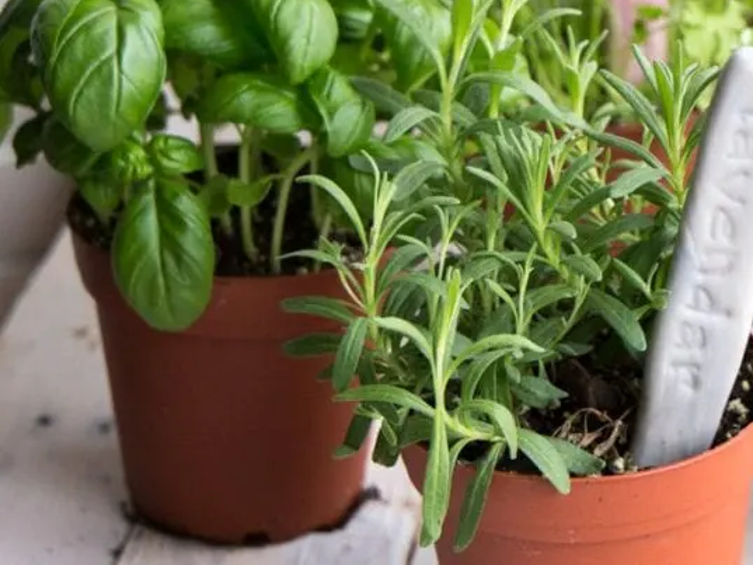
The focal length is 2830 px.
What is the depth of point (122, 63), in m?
0.84
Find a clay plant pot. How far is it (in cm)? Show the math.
Location: (226, 410)
Edge pixels: (73, 226), (311, 530)
Size in the image = sqrt((311 - 73)^2 + (530 - 226)^2) = 386 px
Real size: about 12.4 cm
Depth = focal length * real size / size in the image = 2830 * 12.4 / 386 = 90.9 cm
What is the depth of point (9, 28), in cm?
88.0
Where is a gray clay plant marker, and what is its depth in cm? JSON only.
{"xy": [720, 254], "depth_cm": 80.7}
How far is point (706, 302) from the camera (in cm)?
81.2
